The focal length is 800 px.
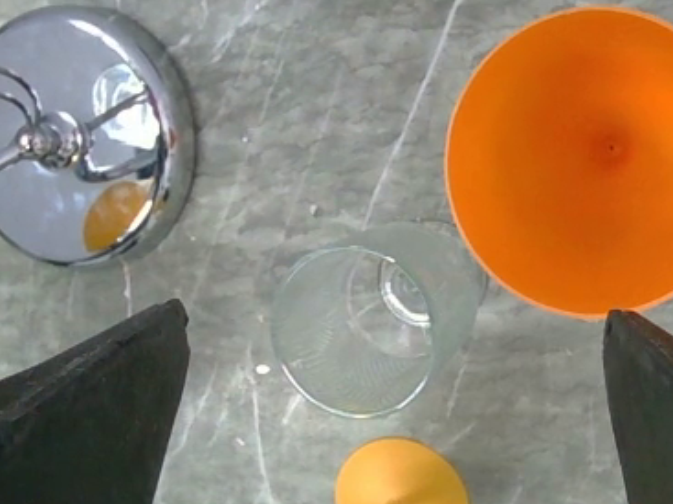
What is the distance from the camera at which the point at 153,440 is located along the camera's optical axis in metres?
0.14

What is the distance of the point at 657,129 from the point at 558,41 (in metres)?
0.07

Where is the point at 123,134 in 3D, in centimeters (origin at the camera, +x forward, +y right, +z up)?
(43.4, -11.1, 6.3)

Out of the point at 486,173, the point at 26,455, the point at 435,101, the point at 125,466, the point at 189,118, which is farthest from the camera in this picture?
the point at 189,118

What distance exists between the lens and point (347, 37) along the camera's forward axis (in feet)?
1.31

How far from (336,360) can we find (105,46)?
205mm

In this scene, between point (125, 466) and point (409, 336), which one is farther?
point (409, 336)

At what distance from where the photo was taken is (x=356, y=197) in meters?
0.41

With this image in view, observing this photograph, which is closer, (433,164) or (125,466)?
(125,466)

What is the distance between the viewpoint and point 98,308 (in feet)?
1.59

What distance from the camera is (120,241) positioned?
447 mm

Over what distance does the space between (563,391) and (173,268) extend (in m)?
0.22

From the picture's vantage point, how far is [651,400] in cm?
11.3

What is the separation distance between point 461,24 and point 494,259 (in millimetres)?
188

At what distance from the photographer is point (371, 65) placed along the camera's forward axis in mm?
398

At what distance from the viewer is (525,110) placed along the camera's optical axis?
0.24 m

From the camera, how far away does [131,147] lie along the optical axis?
0.43 meters

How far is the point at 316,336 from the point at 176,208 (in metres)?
0.10

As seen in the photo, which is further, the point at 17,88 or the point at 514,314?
the point at 17,88

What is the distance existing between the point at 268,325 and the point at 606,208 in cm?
22.8

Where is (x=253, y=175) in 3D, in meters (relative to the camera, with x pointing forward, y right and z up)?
(0.432, -0.043, 0.042)

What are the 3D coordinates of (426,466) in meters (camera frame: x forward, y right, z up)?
(0.420, 0.048, -0.113)

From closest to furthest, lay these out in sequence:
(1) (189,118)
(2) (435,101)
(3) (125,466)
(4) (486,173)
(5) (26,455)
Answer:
1. (5) (26,455)
2. (3) (125,466)
3. (4) (486,173)
4. (2) (435,101)
5. (1) (189,118)
